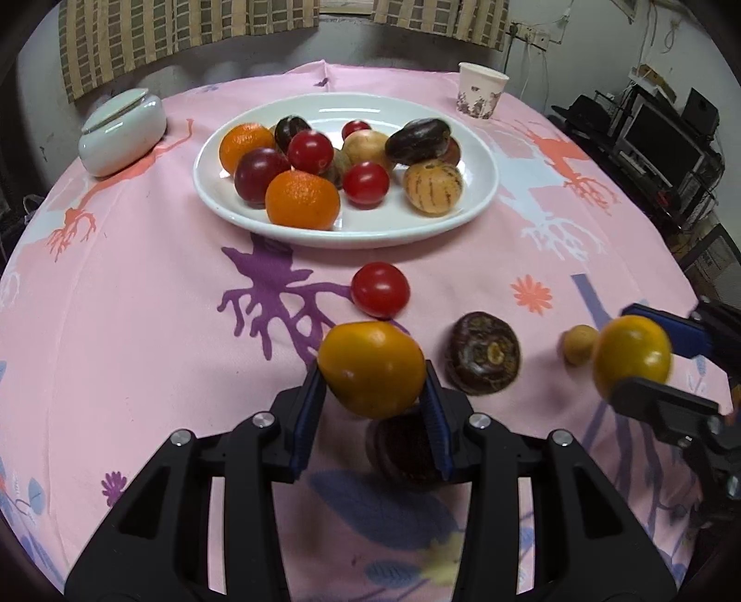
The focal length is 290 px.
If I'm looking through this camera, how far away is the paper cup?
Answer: ~28.8 cm
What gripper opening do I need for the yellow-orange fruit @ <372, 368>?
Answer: ~4.1 cm
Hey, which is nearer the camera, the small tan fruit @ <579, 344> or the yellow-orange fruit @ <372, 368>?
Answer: The yellow-orange fruit
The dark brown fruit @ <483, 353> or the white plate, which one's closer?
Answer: The dark brown fruit
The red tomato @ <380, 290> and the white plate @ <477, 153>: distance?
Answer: ~18.1 cm
